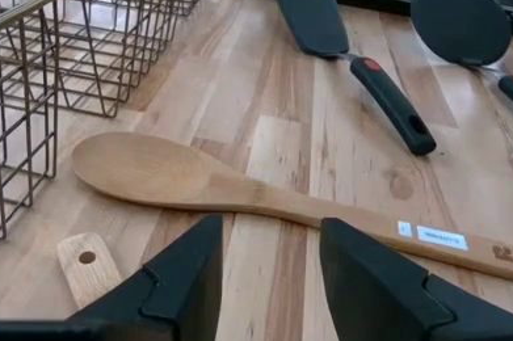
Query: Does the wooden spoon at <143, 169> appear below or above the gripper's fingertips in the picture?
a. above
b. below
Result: a. above
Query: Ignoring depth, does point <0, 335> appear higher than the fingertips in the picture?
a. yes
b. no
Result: b. no
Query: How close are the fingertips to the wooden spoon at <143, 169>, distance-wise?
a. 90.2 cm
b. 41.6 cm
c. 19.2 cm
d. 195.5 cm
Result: c. 19.2 cm
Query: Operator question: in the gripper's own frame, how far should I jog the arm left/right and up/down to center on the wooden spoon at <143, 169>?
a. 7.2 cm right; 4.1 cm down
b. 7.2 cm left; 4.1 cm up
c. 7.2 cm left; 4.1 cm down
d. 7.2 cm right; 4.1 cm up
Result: c. 7.2 cm left; 4.1 cm down
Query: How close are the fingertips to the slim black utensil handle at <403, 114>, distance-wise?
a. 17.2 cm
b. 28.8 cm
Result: b. 28.8 cm
